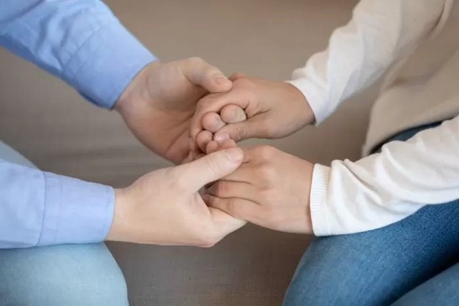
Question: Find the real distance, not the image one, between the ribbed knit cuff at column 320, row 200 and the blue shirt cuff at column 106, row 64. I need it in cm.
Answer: 28.5 cm

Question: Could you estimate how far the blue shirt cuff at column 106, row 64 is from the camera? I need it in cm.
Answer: 92.4 cm

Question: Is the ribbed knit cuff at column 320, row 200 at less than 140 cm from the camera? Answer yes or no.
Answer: yes

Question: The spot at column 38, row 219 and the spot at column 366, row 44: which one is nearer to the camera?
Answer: the spot at column 38, row 219

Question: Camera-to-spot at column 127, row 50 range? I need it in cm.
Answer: 93.3 cm

